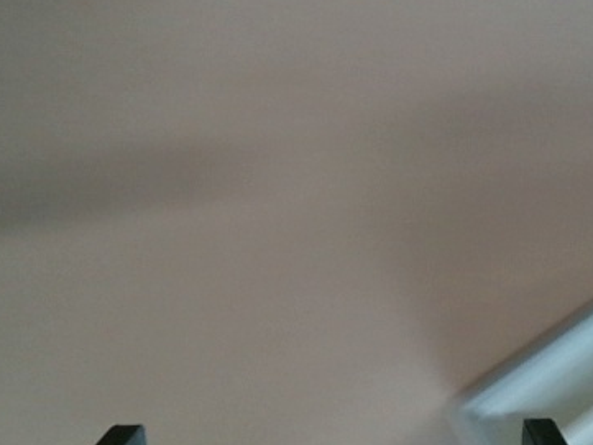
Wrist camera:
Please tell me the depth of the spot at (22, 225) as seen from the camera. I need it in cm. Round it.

38 cm

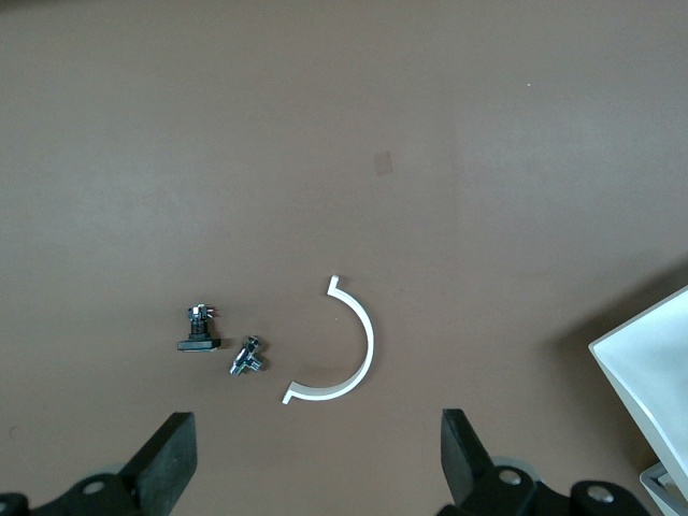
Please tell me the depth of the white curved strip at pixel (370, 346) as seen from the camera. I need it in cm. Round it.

58 cm

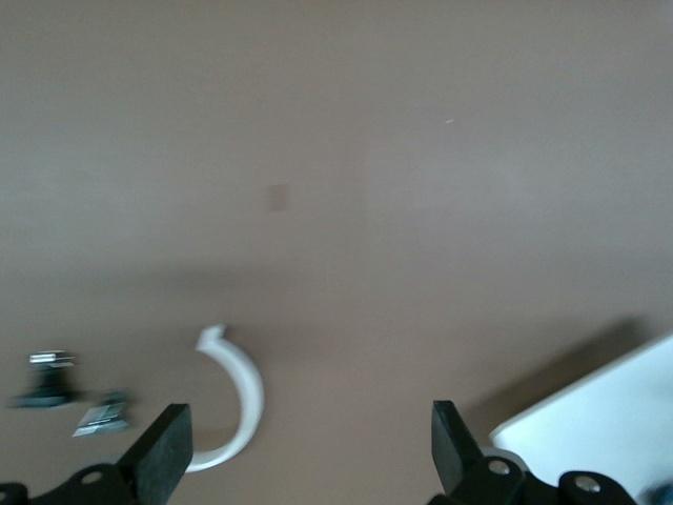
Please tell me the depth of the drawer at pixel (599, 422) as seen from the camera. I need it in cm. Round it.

47 cm

